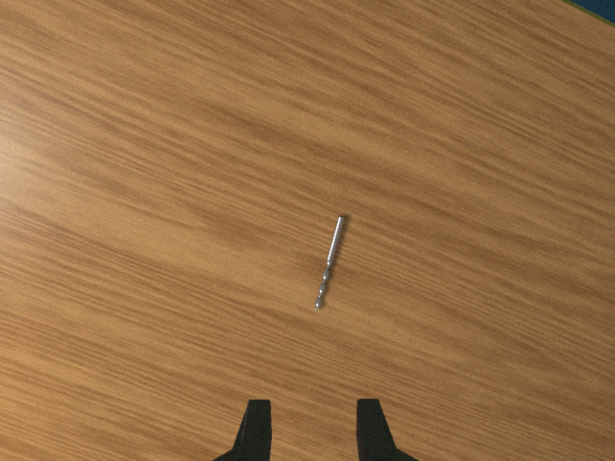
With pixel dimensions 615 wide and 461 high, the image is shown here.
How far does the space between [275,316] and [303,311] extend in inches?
0.59

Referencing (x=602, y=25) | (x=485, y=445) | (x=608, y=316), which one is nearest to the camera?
(x=602, y=25)

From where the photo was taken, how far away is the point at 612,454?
11.58 inches

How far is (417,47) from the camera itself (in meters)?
0.221

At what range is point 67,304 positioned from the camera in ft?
0.867

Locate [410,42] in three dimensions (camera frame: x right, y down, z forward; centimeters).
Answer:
(4.5, -8.2, 22.0)

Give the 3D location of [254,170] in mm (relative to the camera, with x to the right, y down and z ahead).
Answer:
(-25, -29, 239)

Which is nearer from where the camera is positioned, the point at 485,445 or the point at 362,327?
the point at 362,327

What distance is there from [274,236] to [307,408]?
105mm

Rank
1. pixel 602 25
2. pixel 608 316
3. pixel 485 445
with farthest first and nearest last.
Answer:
1. pixel 485 445
2. pixel 608 316
3. pixel 602 25

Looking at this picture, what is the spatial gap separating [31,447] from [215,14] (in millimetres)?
265

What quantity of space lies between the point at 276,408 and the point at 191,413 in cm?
4.8

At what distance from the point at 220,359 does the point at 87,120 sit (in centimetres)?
14.0

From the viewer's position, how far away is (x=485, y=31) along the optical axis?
21.8 centimetres

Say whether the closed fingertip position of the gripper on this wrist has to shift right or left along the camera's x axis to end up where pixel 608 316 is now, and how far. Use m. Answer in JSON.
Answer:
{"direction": "right", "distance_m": 0.156}

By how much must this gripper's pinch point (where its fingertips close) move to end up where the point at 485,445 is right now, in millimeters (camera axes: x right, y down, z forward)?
(102, 71, 147)

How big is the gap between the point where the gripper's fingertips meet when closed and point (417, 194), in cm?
13.1

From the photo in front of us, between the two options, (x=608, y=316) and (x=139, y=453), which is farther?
(x=139, y=453)

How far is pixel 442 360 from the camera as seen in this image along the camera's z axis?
10.78 inches

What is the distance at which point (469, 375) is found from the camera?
277mm

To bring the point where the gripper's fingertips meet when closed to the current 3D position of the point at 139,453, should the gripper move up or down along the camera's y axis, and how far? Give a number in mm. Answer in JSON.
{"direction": "down", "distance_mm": 77}

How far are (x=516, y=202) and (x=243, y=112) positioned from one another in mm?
137

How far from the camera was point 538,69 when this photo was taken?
22.3 centimetres

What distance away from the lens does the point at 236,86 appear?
0.227 meters

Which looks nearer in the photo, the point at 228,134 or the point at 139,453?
the point at 228,134

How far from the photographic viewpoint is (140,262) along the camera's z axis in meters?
0.256

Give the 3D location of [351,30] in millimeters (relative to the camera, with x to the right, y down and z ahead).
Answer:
(19, -87, 218)
